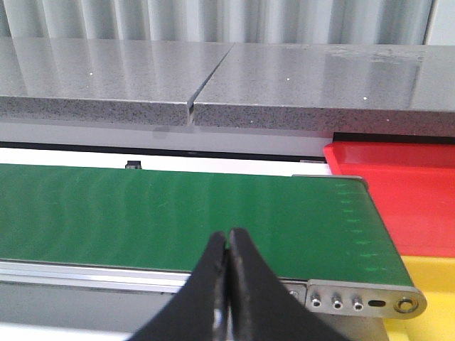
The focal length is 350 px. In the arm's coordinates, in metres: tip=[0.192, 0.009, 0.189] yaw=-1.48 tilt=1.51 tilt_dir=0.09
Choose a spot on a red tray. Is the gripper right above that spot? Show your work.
Red tray: pixel (405, 192)
Spot straight below the gripper: below the image
Gap right in the image ≈ 0.242 m
Gap up in the image ≈ 0.333 m
Image right, in the arm's axes = (cos(yaw), sin(yaw)) = (cos(-1.48), sin(-1.48)) = (0.091, -0.996)
Image up, in the arm's axes = (-sin(yaw), cos(yaw)) = (0.996, 0.091)
Move = gap right × image right + gap up × image up = 0.242 × (0.091, -0.996) + 0.333 × (0.996, 0.091) = (0.354, -0.211) m
Target = tip + move = (0.192, 0.009) + (0.354, -0.211) = (0.546, -0.202) m
Distance to move = √(0.354² + (-0.211)²) = 0.412 m
Lined up (within 0.02 m)? 0.412 ≥ 0.02, so no
